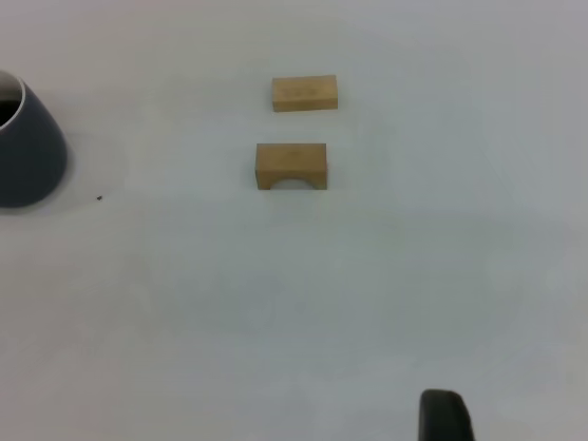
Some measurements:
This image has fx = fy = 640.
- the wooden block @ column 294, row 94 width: 3.0 cm.
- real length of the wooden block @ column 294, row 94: 5.9 cm.
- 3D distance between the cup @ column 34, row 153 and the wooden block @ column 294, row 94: 22.7 cm.
